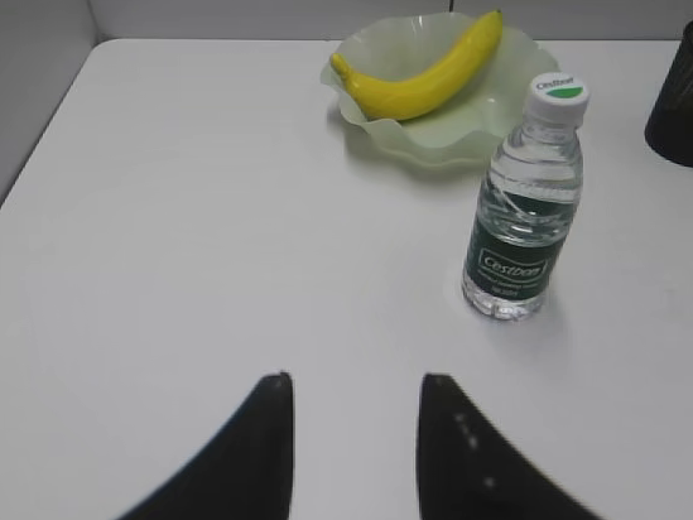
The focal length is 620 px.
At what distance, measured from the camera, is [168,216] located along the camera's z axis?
0.506 metres

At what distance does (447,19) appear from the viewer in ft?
2.029

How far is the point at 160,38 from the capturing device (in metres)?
0.705

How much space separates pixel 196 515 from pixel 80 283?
1.396 feet

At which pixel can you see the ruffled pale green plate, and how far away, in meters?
[460,141], 0.501 meters

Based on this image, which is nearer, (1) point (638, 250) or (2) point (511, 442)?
(2) point (511, 442)

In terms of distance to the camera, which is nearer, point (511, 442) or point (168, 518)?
point (168, 518)

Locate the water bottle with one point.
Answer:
[525, 200]

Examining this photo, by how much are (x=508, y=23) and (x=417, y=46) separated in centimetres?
13.2

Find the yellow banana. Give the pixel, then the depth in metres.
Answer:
(423,77), 0.577 metres

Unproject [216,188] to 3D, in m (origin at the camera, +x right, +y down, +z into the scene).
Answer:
(-0.111, -0.061, 0.529)

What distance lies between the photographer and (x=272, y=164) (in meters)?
0.551

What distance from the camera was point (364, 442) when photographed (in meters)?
0.375

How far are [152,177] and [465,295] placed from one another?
0.947 feet

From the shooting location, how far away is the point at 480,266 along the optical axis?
0.410 m

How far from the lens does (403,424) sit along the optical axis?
15.09 inches

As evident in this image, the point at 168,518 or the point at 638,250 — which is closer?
the point at 168,518

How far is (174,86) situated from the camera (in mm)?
636

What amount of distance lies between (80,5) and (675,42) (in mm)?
650

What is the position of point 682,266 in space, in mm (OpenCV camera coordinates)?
(251, 5, 470)
